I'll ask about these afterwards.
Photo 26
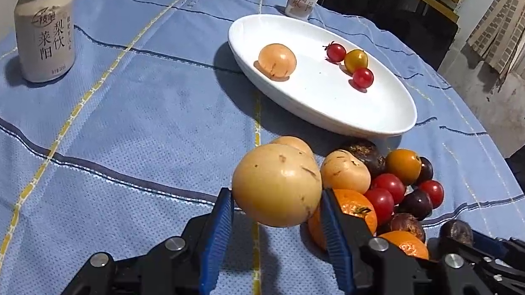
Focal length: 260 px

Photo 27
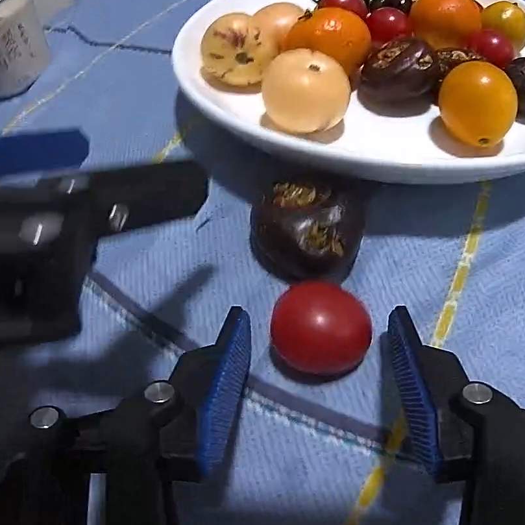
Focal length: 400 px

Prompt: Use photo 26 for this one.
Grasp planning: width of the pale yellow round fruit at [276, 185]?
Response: 3.9 cm

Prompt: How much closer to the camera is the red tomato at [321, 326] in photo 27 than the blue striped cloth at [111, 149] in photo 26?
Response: 4.5 cm

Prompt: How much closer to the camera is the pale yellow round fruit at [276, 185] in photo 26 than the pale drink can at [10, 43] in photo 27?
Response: 12.9 cm

